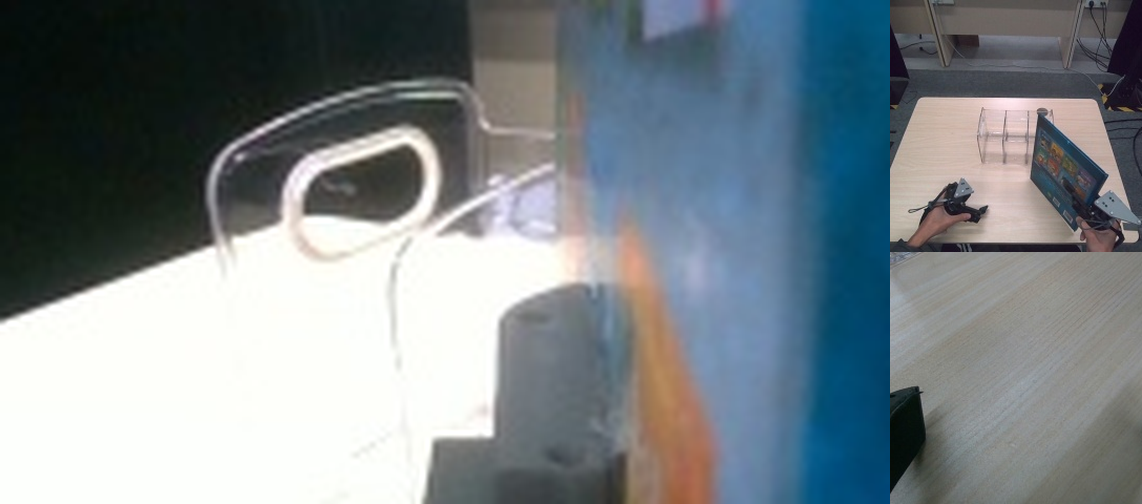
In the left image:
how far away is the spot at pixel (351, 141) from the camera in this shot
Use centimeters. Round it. 42cm
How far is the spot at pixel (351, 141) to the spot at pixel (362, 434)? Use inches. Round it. 4in
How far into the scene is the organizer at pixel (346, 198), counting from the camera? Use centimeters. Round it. 42cm
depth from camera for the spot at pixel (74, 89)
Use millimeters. 1530mm
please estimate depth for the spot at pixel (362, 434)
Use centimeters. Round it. 40cm
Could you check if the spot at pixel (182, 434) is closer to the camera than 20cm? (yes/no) no
